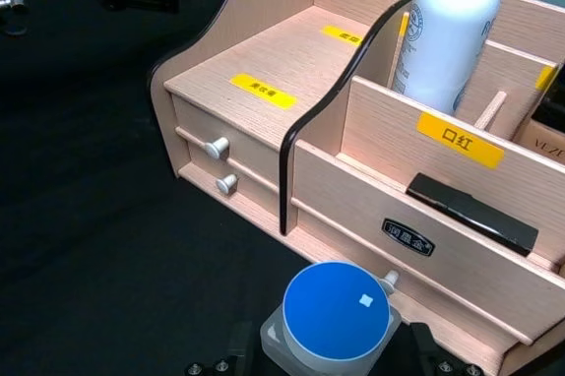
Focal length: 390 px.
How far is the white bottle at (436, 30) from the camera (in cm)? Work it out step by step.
Real size: about 4.3 cm
Endpoints: (409, 19), (483, 49)
Size in the image = sqrt((483 - 409)^2 + (49 - 19)^2) = 80 px
Distance = focal length * real size / size in the image = 390 * 4.3 / 80 = 21.0 cm
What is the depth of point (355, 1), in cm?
32.3
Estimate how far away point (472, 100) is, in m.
0.260
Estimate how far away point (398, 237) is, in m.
0.210
